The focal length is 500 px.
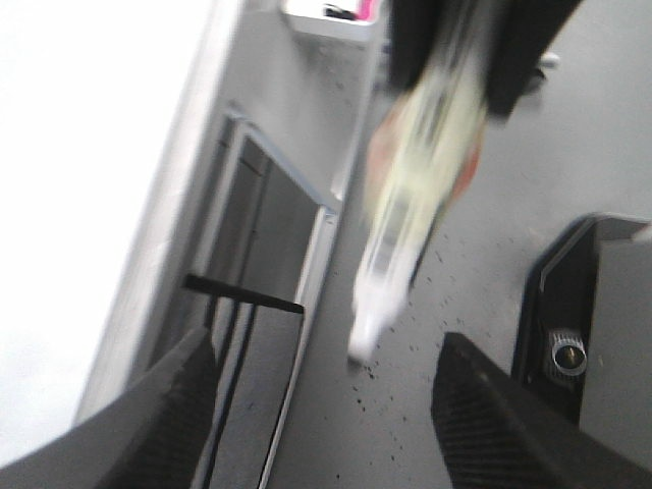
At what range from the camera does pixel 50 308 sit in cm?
24.6

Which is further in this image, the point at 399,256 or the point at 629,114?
the point at 629,114

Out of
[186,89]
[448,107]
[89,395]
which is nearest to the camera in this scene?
[448,107]

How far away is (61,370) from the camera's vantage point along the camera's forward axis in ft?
0.820

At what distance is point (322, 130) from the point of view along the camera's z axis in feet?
1.907

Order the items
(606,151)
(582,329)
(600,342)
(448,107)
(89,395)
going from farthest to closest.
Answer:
1. (606,151)
2. (582,329)
3. (600,342)
4. (89,395)
5. (448,107)

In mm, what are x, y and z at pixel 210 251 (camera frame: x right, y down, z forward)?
(-94, 22, 404)

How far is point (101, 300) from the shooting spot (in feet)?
0.855

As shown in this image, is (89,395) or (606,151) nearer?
(89,395)

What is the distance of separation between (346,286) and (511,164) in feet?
1.406

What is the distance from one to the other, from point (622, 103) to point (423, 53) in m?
1.099

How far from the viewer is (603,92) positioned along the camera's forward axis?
40.64 inches

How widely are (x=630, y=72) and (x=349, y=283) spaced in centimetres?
71.4

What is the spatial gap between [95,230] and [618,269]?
0.744 m

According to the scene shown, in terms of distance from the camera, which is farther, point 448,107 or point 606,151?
point 606,151

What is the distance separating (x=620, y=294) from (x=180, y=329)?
0.639 meters

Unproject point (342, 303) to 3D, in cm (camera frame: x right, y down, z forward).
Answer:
(3.4, 16.7, 106.2)

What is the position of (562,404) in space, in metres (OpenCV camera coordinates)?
(0.375, 0.287, 0.805)

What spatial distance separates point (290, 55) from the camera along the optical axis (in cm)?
47.0

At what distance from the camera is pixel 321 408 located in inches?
40.07

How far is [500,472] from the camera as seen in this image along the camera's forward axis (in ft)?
0.260

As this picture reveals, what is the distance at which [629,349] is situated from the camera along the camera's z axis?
2.214 ft

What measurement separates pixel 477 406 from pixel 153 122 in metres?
0.238
